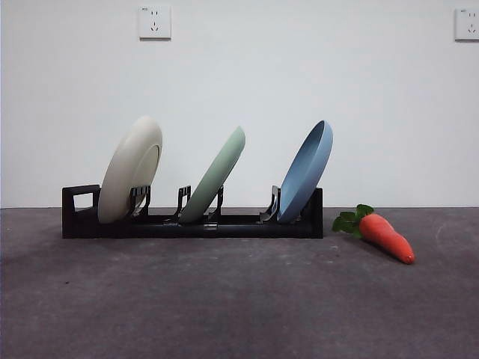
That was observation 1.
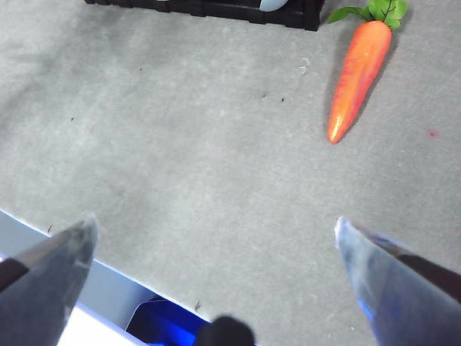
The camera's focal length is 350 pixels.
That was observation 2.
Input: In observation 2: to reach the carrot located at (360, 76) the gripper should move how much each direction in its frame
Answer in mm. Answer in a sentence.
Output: I can touch the carrot located at (360, 76) with my fingertips by moving 147 mm to the right, 22 mm up and 257 mm forward.
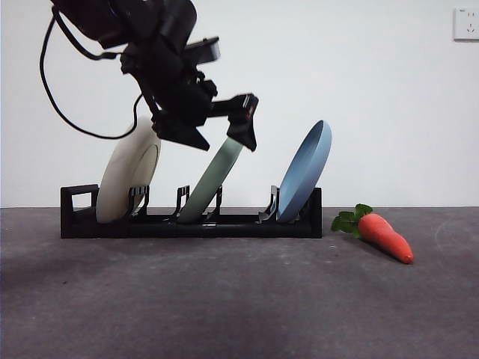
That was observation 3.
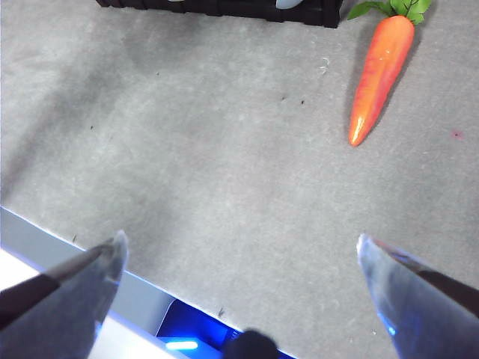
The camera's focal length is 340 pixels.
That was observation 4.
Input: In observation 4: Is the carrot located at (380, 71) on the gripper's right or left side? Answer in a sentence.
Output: To grasp the carrot located at (380, 71), the jaws have to slide right.
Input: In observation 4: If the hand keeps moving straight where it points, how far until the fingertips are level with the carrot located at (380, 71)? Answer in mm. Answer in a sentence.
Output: Along the gripper's pointing direction, the carrot located at (380, 71) lies ahead of the fingertips by 242 mm.
